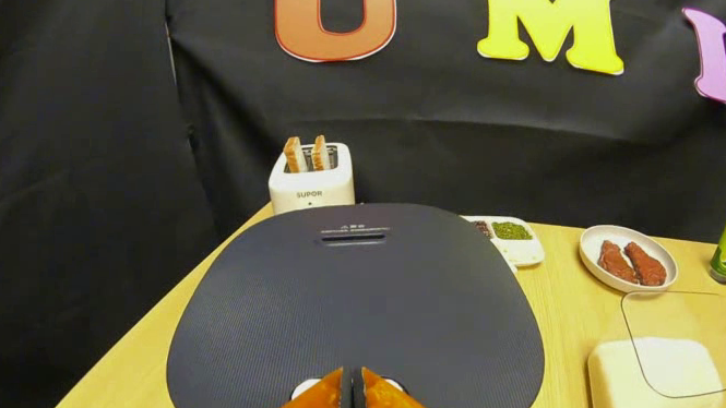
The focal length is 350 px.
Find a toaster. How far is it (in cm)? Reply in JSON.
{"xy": [311, 178], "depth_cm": 45.1}
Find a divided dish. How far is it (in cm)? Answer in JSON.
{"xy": [511, 237], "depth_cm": 57.0}
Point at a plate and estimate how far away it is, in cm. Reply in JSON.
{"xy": [628, 259], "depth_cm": 49.0}
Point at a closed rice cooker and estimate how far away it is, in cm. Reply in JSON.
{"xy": [355, 311], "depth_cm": 17.5}
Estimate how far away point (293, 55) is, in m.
0.627
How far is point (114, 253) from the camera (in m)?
0.660
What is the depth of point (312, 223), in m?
0.242
